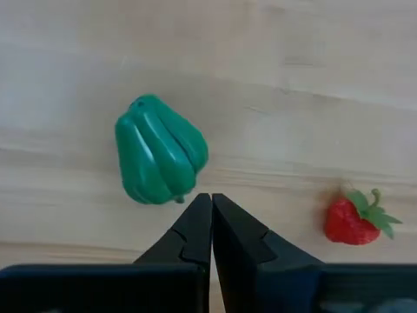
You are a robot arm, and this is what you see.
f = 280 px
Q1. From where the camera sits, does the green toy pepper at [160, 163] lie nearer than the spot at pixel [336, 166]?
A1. yes

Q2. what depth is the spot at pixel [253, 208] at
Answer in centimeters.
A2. 19.1 centimeters

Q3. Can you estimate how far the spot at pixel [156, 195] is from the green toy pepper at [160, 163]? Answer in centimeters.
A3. 1.6 centimeters

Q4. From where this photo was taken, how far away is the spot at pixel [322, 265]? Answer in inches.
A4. 1.5 inches

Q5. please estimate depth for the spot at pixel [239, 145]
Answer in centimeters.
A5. 17.9 centimeters

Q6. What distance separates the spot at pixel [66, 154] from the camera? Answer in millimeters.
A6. 159 millimeters

